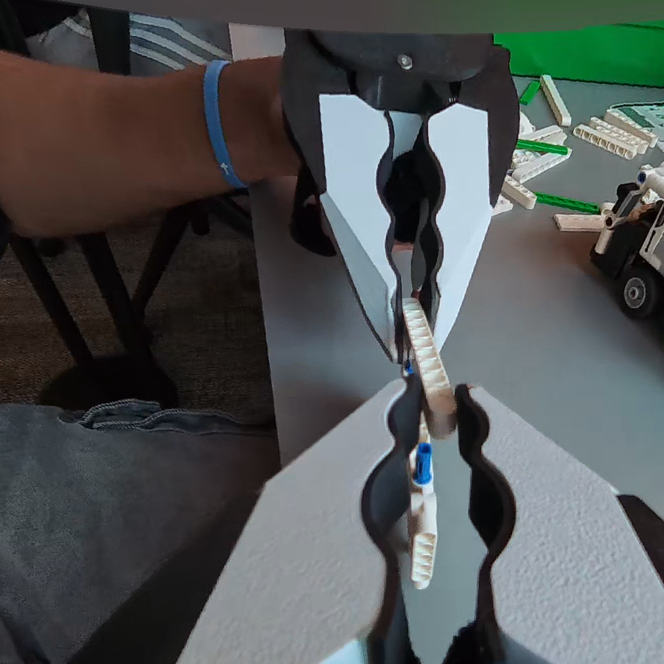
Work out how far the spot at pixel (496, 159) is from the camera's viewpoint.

~0.224 m.

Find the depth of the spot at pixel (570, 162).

~0.448 m.

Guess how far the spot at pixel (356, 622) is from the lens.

~0.067 m.

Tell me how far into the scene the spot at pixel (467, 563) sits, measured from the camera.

~0.205 m.

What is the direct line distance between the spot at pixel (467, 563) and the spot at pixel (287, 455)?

~0.091 m.

